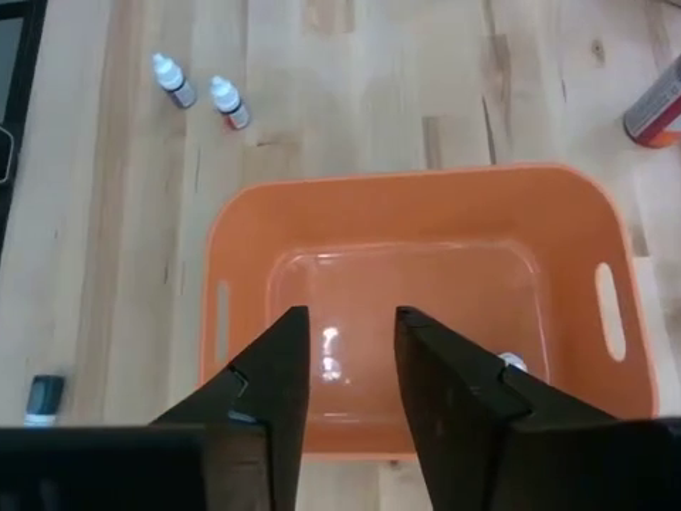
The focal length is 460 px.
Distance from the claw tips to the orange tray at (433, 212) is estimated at 175 millimeters.
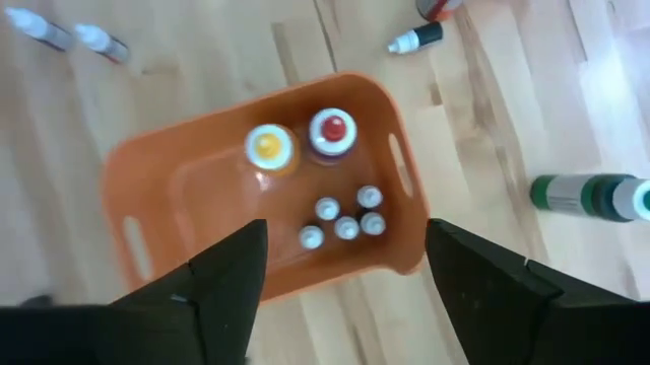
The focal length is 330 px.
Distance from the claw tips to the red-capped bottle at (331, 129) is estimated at 98 millimeters.
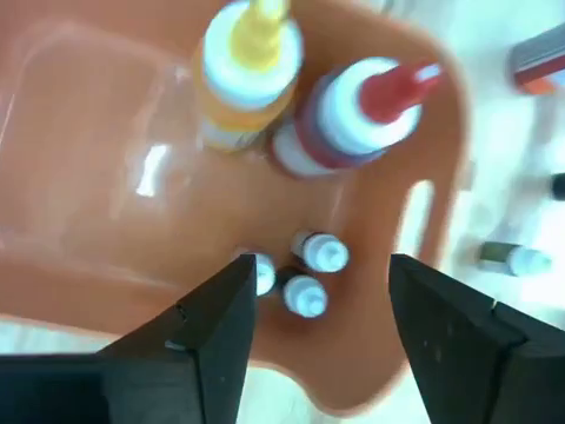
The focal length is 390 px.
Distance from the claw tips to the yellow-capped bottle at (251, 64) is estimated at 63 millimeters.
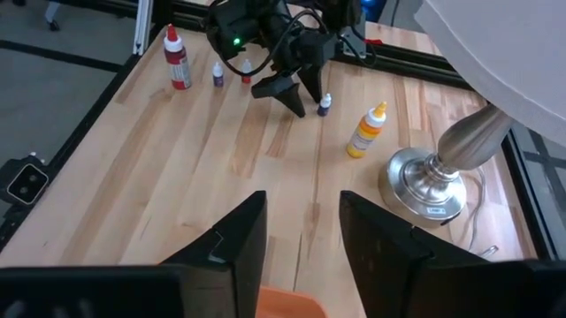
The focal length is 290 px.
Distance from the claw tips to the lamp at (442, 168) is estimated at 355 millimeters.
